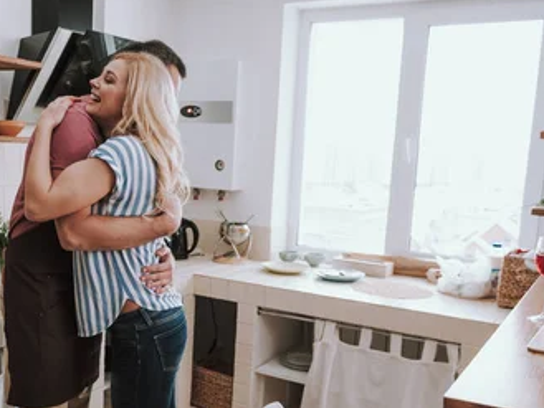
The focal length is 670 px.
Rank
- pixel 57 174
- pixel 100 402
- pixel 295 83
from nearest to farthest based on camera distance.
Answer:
pixel 57 174, pixel 100 402, pixel 295 83

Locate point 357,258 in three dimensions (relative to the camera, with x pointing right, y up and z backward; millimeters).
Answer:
(423, -273, -3370)

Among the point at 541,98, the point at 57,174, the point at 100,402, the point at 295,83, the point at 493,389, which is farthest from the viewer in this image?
the point at 295,83

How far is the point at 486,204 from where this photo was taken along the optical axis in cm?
318

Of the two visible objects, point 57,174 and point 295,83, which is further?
point 295,83

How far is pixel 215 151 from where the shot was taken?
137 inches

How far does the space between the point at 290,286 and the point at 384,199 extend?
0.81 m

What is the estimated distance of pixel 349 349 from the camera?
2719 mm

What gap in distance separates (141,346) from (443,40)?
2.20 m

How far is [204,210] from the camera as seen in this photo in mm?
3678

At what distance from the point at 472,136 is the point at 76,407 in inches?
84.2

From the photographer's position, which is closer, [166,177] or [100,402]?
[166,177]

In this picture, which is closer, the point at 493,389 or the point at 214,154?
the point at 493,389

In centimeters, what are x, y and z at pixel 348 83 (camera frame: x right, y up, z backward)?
(38, 60, -348)

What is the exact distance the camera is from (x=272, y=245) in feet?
11.5

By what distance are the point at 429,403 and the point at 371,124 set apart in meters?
1.43

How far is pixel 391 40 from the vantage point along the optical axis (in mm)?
3367

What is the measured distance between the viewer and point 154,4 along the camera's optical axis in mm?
3546

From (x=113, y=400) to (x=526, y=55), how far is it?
7.64 ft

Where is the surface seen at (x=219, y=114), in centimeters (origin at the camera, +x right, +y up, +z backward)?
(-28, 46, -350)

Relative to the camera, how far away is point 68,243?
64.0 inches

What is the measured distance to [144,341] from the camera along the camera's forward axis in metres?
1.74

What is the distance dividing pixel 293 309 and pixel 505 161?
3.91 ft
